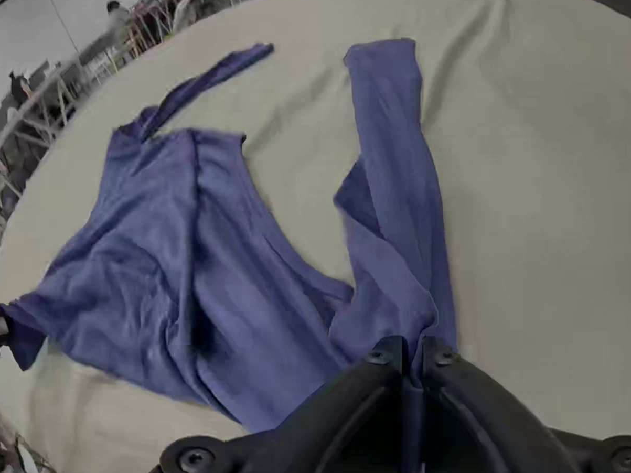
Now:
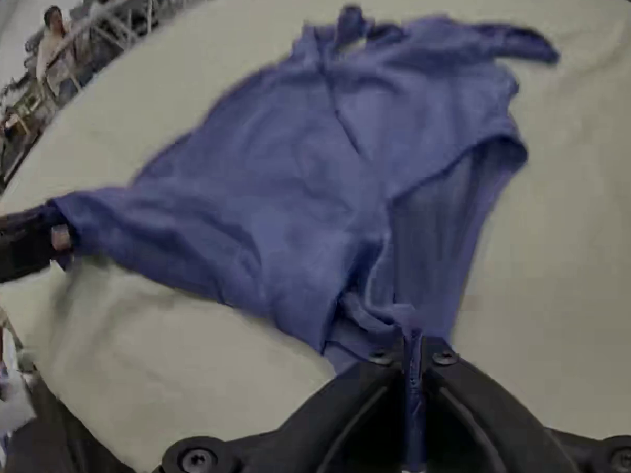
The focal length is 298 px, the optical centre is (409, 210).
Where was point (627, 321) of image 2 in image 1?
[471, 319]
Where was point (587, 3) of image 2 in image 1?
out of view
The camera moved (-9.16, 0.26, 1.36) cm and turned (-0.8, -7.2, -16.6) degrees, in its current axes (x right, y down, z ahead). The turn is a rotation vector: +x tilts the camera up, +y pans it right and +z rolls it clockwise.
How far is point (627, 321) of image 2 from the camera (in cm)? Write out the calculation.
Same point in image 1: (471, 319)
Lens distortion: too large to triangulate
Depth by eye ≈ 13.5 cm
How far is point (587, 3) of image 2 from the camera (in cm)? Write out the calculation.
Same point in image 1: out of view, so can't triangulate
Depth by eye ≈ 53.2 cm
